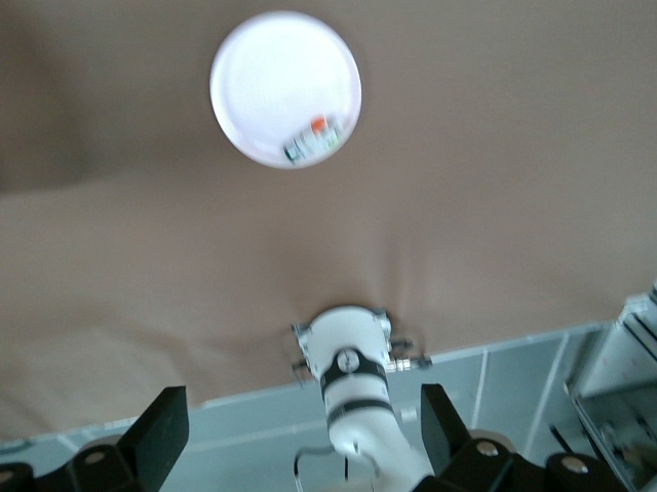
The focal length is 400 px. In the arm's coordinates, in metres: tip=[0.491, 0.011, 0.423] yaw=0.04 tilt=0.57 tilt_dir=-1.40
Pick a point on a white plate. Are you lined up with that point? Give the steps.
White plate: pixel (283, 74)
Spot straight below the gripper: (287, 81)
Gap right in the picture ≈ -0.004 m
Gap up in the picture ≈ 0.009 m
Picture right, in the arm's axes = (cos(yaw), sin(yaw)) = (cos(0.04), sin(0.04)) = (0.999, 0.040)
Picture up, in the arm's axes = (-sin(yaw), cos(yaw)) = (-0.040, 0.999)
Move = gap right * picture right + gap up * picture up = -0.004 * (0.999, 0.040) + 0.009 * (-0.040, 0.999) = (-0.004, 0.009) m
Target = tip + move = (0.491, 0.011) + (-0.004, 0.009) = (0.487, 0.020) m
Length of the move = sqrt((-0.004)^2 + 0.009^2) = 0.010 m
Lined up (within 0.02 m)? 0.010 < 0.02, so yes
